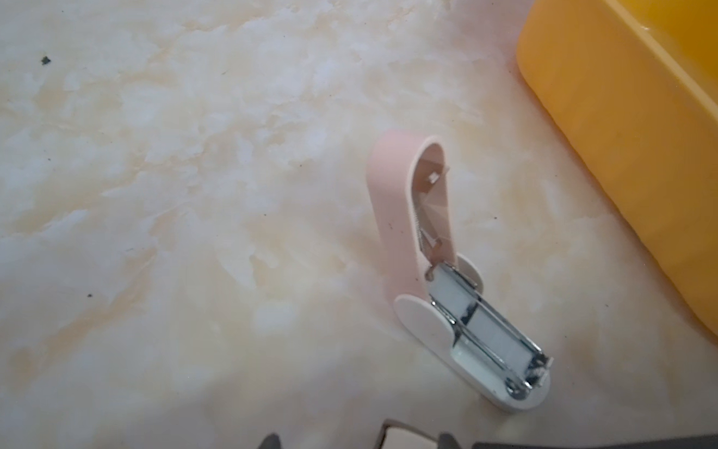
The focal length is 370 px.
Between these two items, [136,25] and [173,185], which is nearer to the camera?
[173,185]

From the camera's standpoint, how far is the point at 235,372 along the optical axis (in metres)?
0.131

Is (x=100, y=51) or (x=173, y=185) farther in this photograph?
(x=100, y=51)

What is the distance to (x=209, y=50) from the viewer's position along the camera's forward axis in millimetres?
209

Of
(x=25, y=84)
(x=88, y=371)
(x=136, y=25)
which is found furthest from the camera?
(x=136, y=25)

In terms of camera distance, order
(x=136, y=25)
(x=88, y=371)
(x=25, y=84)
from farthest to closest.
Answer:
(x=136, y=25)
(x=25, y=84)
(x=88, y=371)

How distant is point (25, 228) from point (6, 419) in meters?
0.068

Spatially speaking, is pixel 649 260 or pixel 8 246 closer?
pixel 8 246

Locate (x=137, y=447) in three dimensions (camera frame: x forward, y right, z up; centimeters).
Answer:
(11.6, -7.3, -6.9)

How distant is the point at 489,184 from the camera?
195mm

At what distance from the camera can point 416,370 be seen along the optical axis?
0.142 m

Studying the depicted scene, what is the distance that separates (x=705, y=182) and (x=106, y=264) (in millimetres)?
246

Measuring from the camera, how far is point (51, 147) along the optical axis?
0.539ft

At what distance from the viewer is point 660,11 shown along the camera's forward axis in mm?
287

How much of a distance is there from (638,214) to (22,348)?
269mm

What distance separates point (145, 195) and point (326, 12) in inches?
6.24

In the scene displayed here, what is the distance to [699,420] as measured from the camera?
0.493 feet

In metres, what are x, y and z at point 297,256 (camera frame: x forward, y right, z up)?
(0.158, -0.027, -0.013)

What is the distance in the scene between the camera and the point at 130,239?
0.490ft

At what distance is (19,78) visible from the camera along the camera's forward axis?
18.0cm

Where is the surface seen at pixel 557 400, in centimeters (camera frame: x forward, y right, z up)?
(14.5, 8.1, -6.7)

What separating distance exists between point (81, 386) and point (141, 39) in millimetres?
170

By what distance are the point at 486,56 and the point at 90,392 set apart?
0.266m
